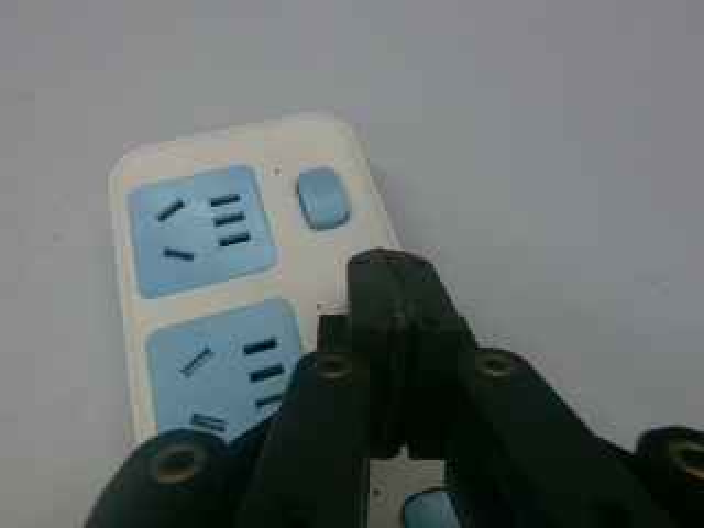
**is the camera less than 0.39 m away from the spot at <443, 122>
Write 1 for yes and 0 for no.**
1

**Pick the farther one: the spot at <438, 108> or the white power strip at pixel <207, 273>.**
the spot at <438, 108>

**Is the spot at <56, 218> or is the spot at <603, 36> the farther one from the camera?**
the spot at <603, 36>

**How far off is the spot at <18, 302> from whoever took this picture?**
0.141 m

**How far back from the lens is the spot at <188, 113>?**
0.179 m

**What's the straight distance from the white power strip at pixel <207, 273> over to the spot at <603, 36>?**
0.204 m

